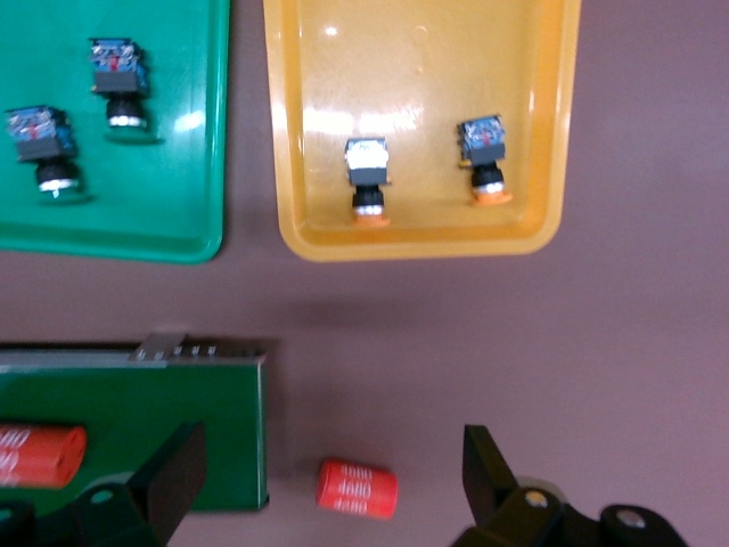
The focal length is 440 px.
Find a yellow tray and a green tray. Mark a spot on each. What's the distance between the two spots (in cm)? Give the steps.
Yellow tray: at (399, 71), depth ≈ 39.7 cm
Green tray: at (155, 205), depth ≈ 40.5 cm
Offset in the image plane ≈ 25.5 cm
Depth offset = 40.5 - 39.7 = 0.8 cm
Total distance = √(offset in the image plane² + depth offset²) = √(25.5² + 0.8²) = 25.5 cm
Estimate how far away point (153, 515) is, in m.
0.11
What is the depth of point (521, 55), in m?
0.40
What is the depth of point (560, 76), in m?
0.39
